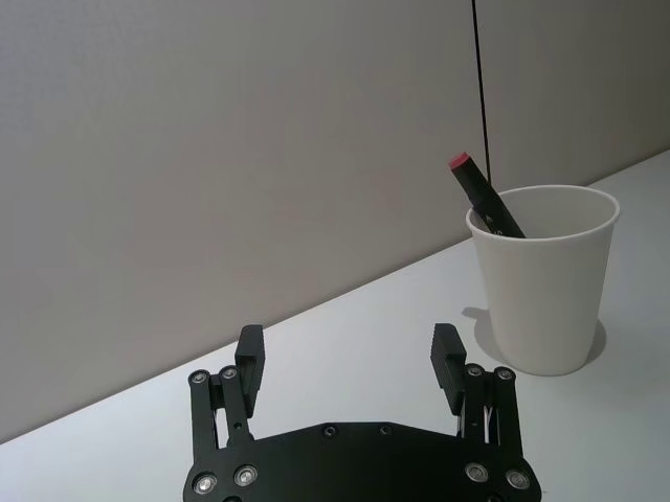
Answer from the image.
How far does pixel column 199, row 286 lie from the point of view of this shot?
385 mm.
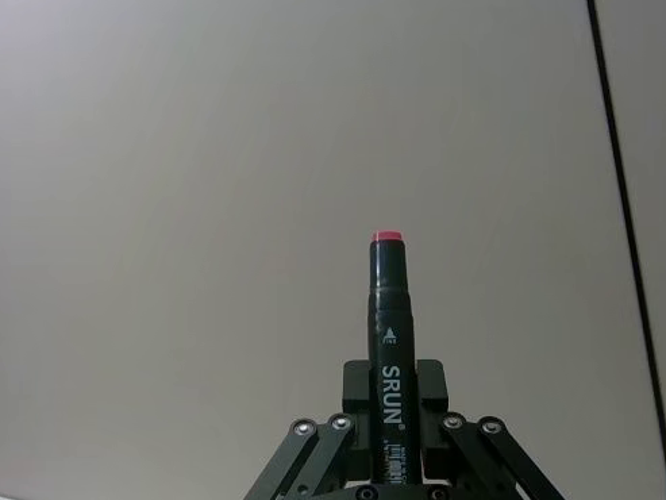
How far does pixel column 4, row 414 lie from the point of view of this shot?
710 mm.
